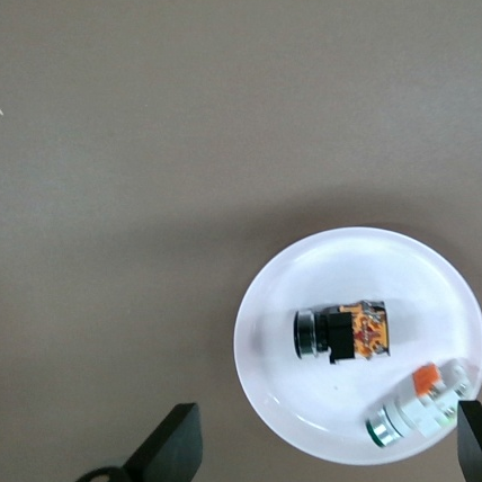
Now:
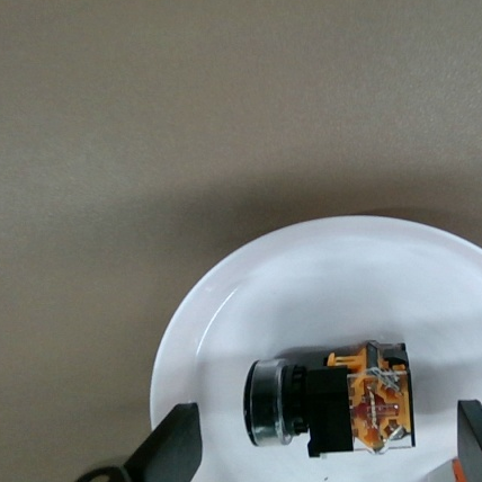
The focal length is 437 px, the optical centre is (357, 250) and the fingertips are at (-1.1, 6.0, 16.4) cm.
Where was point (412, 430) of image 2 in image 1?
[388, 347]
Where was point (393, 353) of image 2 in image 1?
[377, 304]
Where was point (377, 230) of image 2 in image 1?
[368, 235]
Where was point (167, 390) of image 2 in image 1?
[244, 329]
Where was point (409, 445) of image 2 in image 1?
[386, 355]
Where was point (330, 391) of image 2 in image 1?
[342, 324]
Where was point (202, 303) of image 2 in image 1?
[267, 277]
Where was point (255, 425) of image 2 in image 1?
[300, 345]
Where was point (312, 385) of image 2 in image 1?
[331, 322]
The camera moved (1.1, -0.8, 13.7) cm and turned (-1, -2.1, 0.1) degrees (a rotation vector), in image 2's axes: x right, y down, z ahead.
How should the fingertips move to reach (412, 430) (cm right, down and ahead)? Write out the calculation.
Same point in image 1: (388, 347)
Lens distortion: small
Corrected for the turn = (388, 347) rotated by (1, 2.1, -0.1) degrees = (404, 339)
Disparity in y = 339 - 430 = -91 px
Pixels from centre = 339 - 250 = 89 px
Depth = (focal length * move down - pixels from centre * move ahead) / disparity = (437 * (-0.8) - 89 * 13.7) / (-91) = (-349.6 - 1219.3) / (-91) = -1568.9 / (-91) = 17.2 cm
Right of the camera = (x - centre x) * depth / focal length = (412 - 357) * 17.2 / 437 = 2.2 cm
Down from the camera = (y - centre y) * depth / focal length = (430 - 250) * 17.2 / 437 = 7.1 cm
From the fingertips = (right, down, depth) - fingertips = (2.2, 7.1, 17.2) - (-1.1, 6.0, 16.4) = (3.3, 1.1, 0.8) cm
Between the fingers? maybe
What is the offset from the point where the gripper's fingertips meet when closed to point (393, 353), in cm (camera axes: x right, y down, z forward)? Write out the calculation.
Same point in image 1: (377, 304)
Lens distortion: small
Corrected for the turn = (377, 304) rotated by (1, 2.1, -0.1) degrees = (393, 296)
Disparity in y = 296 - 353 = -57 px
Pixels from centre = 296 - 250 = 46 px
Depth = (focal length * move down - pixels from centre * move ahead) / disparity = (437 * (-0.8) - 46 * 13.7) / (-57) = (-349.6 - 630.2) / (-57) = -979.8 / (-57) = 17.2 cm
Right of the camera = (x - centre x) * depth / focal length = (393 - 357) * 17.2 / 437 = 1.4 cm
Down from the camera = (y - centre y) * depth / focal length = (353 - 250) * 17.2 / 437 = 4.1 cm
From the fingertips = (right, down, depth) - fingertips = (1.4, 4.1, 17.2) - (-1.1, 6.0, 16.4) = (2.5, -1.9, 0.8) cm
Between the fingers? maybe
